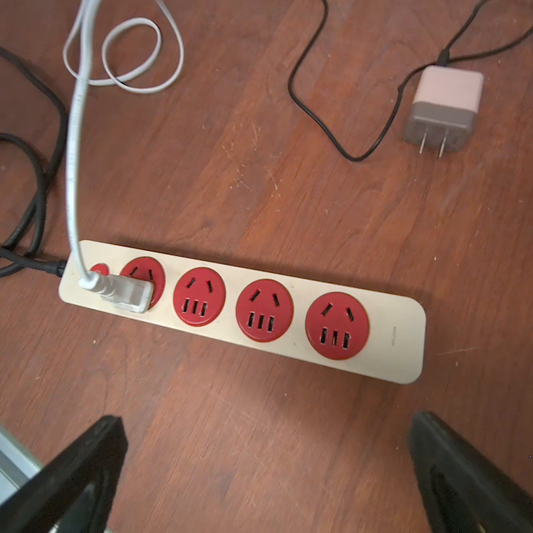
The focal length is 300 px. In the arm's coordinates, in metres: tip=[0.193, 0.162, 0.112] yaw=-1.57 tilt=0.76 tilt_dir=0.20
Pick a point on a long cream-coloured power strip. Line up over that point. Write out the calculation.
Long cream-coloured power strip: at (401, 344)
Going straight down, the gripper lands at: (301, 392)
Offset right in the image ≈ 0.059 m
Offset up in the image ≈ 0.028 m
Image right, in the arm's axes = (cos(yaw), sin(yaw)) = (cos(-1.57), sin(-1.57)) = (0.001, -1.000)
Image up, in the arm's axes = (-sin(yaw), cos(yaw)) = (1.000, 0.001)
Move = offset right × image right + offset up × image up = 0.059 × (0.001, -1.000) + 0.028 × (1.000, 0.001) = (0.028, -0.059) m
Goal = tip + move = (0.193, 0.162) + (0.028, -0.059) = (0.221, 0.103) m
Distance to move = √(0.028² + (-0.059)²) = 0.065 m
Lined up before moving (within 0.02 m)? 0.065 ≥ 0.02, so no
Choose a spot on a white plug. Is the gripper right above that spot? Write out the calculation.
White plug: at (129, 292)
Going straight down, the gripper lands at: (301, 392)
Offset right in the image ≈ -0.100 m
Offset up in the image ≈ 0.055 m
Image right, in the arm's axes = (cos(yaw), sin(yaw)) = (cos(-1.57), sin(-1.57)) = (0.001, -1.000)
Image up, in the arm's axes = (-sin(yaw), cos(yaw)) = (1.000, 0.001)
Move = offset right × image right + offset up × image up = -0.100 × (0.001, -1.000) + 0.055 × (1.000, 0.001) = (0.055, 0.100) m
Goal = tip + move = (0.193, 0.162) + (0.055, 0.100) = (0.248, 0.262) m
Distance to move = √(0.055² + 0.100²) = 0.114 m
Lined up (within 0.02 m)? 0.114 ≥ 0.02, so no
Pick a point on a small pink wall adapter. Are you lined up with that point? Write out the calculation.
Small pink wall adapter: at (445, 106)
Going straight down, the gripper lands at: (301, 392)
Offset right in the image ≈ 0.102 m
Offset up in the image ≈ 0.173 m
Image right, in the arm's axes = (cos(yaw), sin(yaw)) = (cos(-1.57), sin(-1.57)) = (0.001, -1.000)
Image up, in the arm's axes = (-sin(yaw), cos(yaw)) = (1.000, 0.001)
Move = offset right × image right + offset up × image up = 0.102 × (0.001, -1.000) + 0.173 × (1.000, 0.001) = (0.173, -0.102) m
Goal = tip + move = (0.193, 0.162) + (0.173, -0.102) = (0.366, 0.060) m
Distance to move = √(0.173² + (-0.102)²) = 0.201 m
Lined up (within 0.02 m)? 0.201 ≥ 0.02, so no
